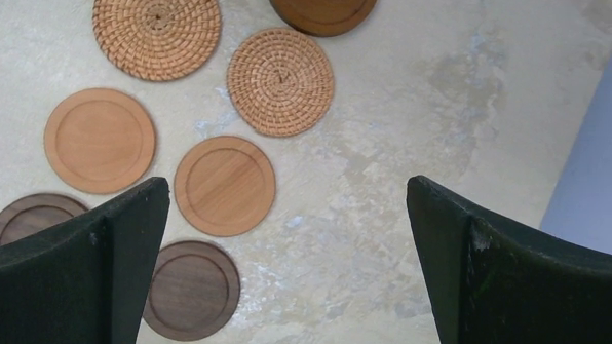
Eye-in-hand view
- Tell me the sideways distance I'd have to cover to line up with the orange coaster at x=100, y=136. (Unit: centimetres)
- 16.1 cm left
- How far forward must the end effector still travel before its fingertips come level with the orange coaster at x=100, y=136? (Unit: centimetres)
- approx. 13.7 cm
